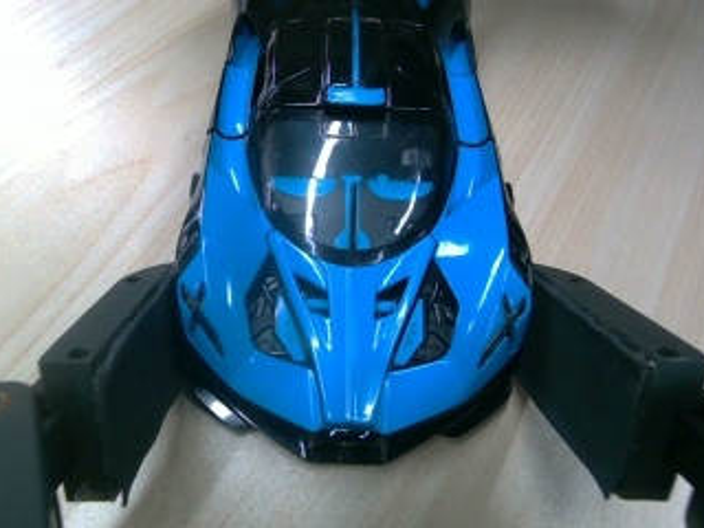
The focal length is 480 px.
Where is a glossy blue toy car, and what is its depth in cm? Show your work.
Position in the image: (355, 262)
Endpoints: (183, 231), (520, 231)
Span in the image = 520 − 183 = 337 px
Actual span ≈ 6.1 cm
Distance from the camera = focal length × actual span ÷ span in the image = 480 × 6.1 ÷ 337 = 8.7 cm
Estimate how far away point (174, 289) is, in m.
0.085
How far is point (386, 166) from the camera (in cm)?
8.8
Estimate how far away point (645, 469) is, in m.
0.064
